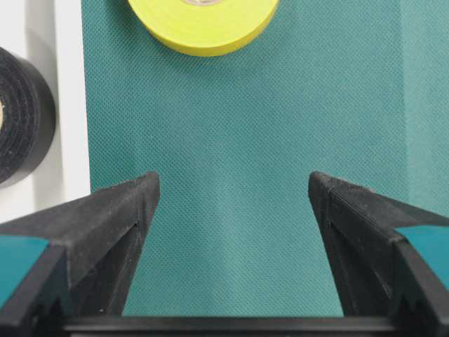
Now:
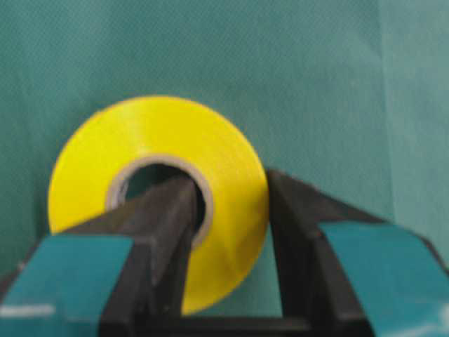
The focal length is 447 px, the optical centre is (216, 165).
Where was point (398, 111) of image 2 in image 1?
out of view
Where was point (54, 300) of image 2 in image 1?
on the gripper
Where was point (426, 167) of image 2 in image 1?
out of view
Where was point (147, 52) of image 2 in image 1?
out of view
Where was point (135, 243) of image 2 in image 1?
on the gripper
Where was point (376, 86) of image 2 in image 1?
out of view
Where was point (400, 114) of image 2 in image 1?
out of view
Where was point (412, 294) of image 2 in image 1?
on the gripper
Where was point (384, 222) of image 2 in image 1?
on the gripper
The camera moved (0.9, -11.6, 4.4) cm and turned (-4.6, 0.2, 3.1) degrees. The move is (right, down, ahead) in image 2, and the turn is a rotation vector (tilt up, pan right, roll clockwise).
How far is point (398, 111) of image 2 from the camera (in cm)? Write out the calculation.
In image 1: out of view, so can't triangulate
Depth ≈ 16.1 cm
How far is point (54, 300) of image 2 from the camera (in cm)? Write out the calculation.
In image 1: it moves with the camera, so can't triangulate
Depth ≈ 7.9 cm
